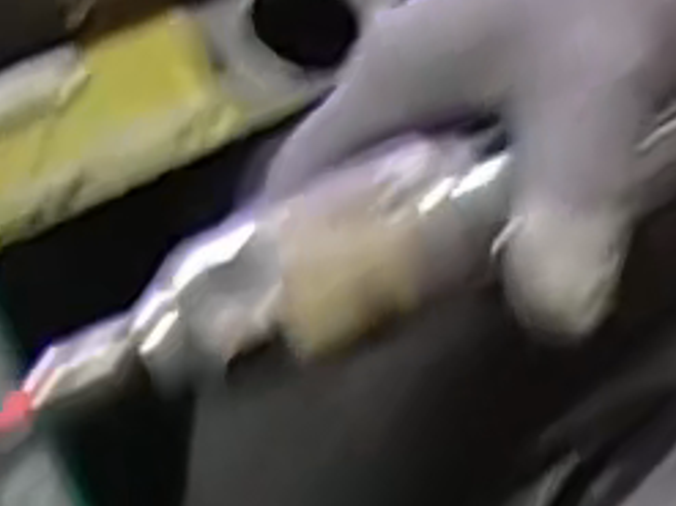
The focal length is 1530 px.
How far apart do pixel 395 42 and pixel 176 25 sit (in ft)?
0.432

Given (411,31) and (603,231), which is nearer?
(603,231)

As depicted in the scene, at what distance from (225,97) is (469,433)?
0.135 m

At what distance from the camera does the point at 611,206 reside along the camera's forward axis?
0.325m

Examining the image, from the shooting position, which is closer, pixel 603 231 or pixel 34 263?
pixel 603 231

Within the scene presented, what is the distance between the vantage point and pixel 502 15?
351 mm

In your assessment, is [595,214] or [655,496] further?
[655,496]

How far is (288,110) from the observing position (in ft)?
1.517

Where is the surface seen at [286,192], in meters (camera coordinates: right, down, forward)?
(-0.012, -0.014, 0.364)

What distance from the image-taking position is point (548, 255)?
1.075 feet

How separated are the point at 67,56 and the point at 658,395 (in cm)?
20.4

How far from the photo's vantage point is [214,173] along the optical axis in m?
0.458

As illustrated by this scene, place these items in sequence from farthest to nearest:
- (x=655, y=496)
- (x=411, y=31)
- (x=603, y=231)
(x=655, y=496), (x=411, y=31), (x=603, y=231)

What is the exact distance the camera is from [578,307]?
324mm

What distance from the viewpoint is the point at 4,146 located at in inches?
17.87

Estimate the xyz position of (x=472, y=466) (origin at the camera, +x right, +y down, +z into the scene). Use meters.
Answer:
(0.044, 0.070, 0.505)

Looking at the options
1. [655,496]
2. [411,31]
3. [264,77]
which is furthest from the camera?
[264,77]

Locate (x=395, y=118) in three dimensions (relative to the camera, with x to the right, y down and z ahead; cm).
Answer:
(1.3, -3.1, 35.6)

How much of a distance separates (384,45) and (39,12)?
14.1 cm

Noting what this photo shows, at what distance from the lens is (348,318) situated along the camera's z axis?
1.115 ft

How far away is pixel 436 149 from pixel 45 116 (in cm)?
15.3

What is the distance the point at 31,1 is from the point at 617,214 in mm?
209

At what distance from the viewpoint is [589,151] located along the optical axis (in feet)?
1.069
